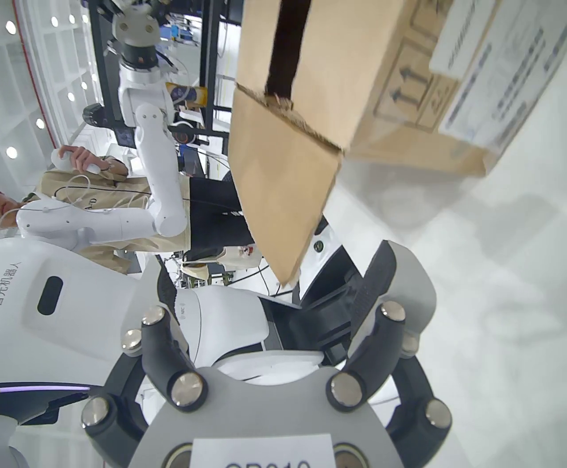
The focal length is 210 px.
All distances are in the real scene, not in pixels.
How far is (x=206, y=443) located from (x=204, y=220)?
939 mm

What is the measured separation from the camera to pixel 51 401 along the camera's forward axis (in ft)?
1.051

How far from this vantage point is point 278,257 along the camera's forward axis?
0.662 feet

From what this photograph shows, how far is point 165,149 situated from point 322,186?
1.539 ft

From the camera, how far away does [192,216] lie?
902 mm

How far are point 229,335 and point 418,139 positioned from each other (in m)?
0.489

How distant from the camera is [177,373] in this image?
0.200ft

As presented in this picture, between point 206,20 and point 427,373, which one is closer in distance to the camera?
point 427,373

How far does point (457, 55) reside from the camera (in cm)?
10.3

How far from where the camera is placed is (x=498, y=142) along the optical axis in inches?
6.24

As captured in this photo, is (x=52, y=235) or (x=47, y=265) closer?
(x=47, y=265)

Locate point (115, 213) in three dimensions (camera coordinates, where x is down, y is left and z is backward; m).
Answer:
(-0.056, 0.414, -0.534)

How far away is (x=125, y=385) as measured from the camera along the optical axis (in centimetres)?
6.7

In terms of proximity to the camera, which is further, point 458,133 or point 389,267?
point 458,133

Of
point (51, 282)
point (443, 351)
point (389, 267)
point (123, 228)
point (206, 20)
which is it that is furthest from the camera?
point (206, 20)

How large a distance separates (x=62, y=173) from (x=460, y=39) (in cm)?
117.3

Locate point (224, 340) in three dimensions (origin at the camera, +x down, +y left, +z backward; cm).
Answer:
(23.0, 11.8, -47.1)

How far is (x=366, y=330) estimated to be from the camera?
0.242 ft

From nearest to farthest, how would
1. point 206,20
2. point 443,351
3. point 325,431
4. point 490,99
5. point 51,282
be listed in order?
point 325,431 → point 490,99 → point 443,351 → point 51,282 → point 206,20

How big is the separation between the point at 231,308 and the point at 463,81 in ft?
1.683

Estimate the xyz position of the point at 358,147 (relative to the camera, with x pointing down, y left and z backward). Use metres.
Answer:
(-0.050, -0.046, -0.121)

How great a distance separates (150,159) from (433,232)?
1.788 ft

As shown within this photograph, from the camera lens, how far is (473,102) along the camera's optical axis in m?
0.127
